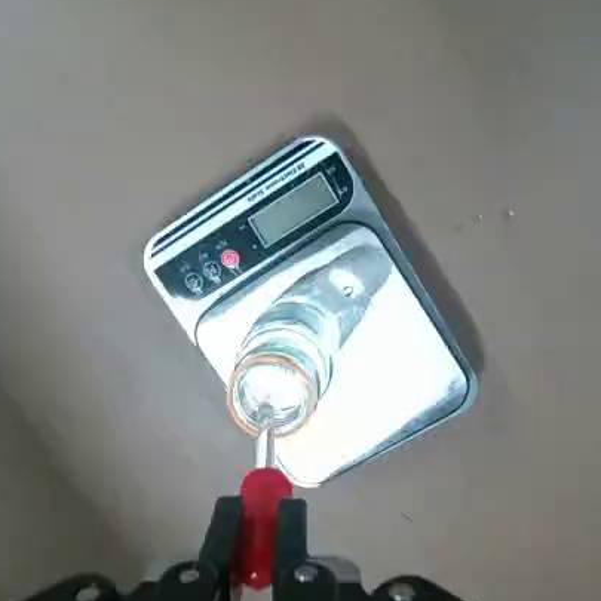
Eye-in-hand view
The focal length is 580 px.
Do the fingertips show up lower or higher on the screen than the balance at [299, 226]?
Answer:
Lower.
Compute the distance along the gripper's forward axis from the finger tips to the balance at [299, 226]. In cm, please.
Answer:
21.7 centimetres.
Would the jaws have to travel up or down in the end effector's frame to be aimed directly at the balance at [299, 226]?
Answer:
Up.
